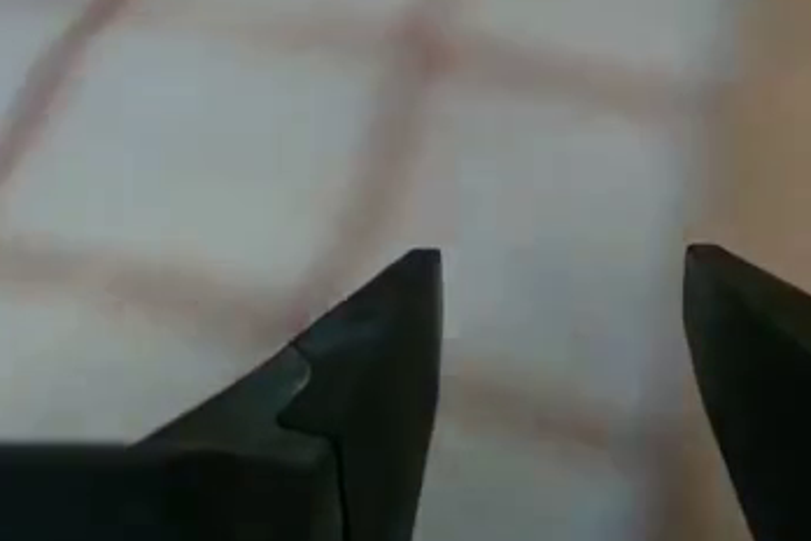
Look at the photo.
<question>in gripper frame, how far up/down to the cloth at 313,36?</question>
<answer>up by 23 mm</answer>
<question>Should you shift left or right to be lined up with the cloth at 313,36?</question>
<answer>left</answer>
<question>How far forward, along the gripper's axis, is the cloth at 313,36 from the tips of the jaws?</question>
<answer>70 mm</answer>
